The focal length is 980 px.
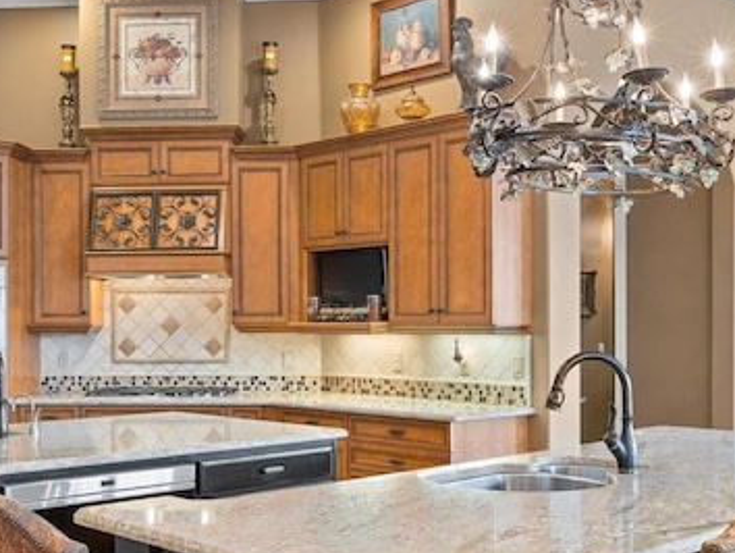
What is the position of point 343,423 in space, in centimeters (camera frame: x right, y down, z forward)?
(-14, 84, 561)

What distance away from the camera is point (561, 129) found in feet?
8.25

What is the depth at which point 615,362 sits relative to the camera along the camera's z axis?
9.14 ft

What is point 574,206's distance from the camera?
5.56 meters

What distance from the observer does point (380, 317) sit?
591cm

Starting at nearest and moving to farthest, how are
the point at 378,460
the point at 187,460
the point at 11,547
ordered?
the point at 11,547, the point at 187,460, the point at 378,460

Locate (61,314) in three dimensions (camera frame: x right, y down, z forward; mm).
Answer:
(-2017, 253, 6383)

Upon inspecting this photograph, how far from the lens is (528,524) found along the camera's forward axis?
211 cm

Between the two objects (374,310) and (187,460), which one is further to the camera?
(374,310)

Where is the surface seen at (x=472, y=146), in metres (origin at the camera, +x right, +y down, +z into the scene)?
(0.28, -0.35, 2.68)

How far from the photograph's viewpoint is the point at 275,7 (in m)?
6.74

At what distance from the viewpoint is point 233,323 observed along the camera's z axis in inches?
252

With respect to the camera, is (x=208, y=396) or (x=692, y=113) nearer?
(x=692, y=113)

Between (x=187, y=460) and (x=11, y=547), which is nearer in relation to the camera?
(x=11, y=547)

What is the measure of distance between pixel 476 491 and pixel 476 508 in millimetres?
245

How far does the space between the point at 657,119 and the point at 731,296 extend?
4.13 m

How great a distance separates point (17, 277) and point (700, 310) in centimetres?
444

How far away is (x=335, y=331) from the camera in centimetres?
608

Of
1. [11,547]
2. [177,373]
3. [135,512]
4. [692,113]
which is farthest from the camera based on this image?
[177,373]

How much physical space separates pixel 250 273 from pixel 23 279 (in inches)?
58.6

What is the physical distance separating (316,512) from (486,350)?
3513 millimetres

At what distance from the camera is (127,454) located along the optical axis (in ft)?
11.0

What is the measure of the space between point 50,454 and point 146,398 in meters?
2.74
